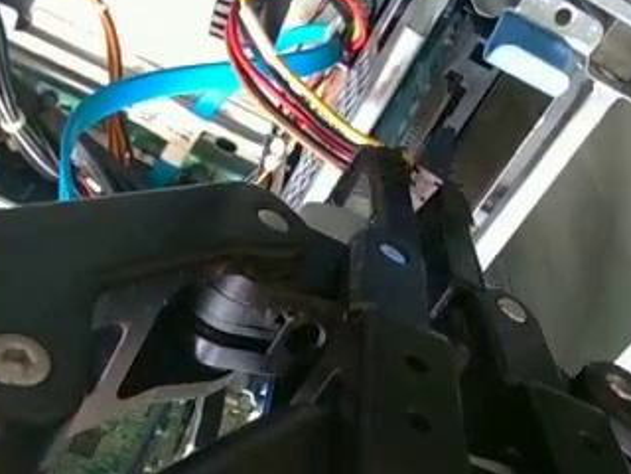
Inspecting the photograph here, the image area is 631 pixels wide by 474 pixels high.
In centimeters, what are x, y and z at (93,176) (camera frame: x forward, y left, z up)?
(26.9, 7.5, 2.0)

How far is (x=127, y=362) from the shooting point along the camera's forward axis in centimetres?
9.7

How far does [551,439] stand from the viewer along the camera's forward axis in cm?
8.9

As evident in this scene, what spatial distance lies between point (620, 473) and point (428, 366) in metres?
0.03

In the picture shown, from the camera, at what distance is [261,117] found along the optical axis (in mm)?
321

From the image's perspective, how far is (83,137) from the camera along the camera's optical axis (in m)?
0.27

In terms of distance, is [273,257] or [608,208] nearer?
[273,257]

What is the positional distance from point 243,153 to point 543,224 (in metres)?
0.13

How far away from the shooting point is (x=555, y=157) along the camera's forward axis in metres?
0.16

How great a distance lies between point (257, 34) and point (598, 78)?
0.07 m

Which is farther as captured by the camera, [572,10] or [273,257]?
[572,10]

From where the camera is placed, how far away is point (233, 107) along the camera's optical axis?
32.1 centimetres

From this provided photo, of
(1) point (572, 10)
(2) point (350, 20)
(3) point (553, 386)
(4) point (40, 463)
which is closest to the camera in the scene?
(4) point (40, 463)

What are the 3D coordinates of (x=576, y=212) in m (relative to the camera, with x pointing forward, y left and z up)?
(0.272, -0.092, 0.009)

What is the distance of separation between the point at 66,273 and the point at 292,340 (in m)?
0.04

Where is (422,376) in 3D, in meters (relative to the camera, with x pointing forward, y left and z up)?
(0.089, -0.012, -0.016)

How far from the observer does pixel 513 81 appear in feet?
0.52

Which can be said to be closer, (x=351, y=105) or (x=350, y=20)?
(x=351, y=105)

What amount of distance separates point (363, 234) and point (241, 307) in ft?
0.09

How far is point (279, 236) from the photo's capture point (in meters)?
0.11

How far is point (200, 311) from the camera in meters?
0.11

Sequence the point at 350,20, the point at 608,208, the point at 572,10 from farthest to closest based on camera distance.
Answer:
the point at 608,208
the point at 350,20
the point at 572,10

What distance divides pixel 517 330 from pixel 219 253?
0.157 feet
